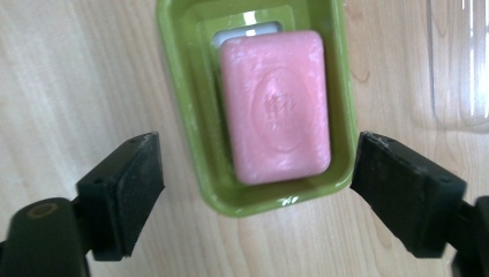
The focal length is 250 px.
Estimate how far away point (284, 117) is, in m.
0.127
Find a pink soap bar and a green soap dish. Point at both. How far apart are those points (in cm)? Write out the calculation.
Pink soap bar: pixel (272, 64), depth ≈ 12.3 cm
Green soap dish: pixel (193, 20), depth ≈ 13.9 cm
Offset across the image ≈ 5.2 cm
Depth offset = 13.9 - 12.3 = 1.6 cm
Distance = √(offset across the image² + depth offset²) = √(5.2² + 1.6²) = 5.4 cm
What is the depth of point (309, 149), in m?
0.132
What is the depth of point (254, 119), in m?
0.126
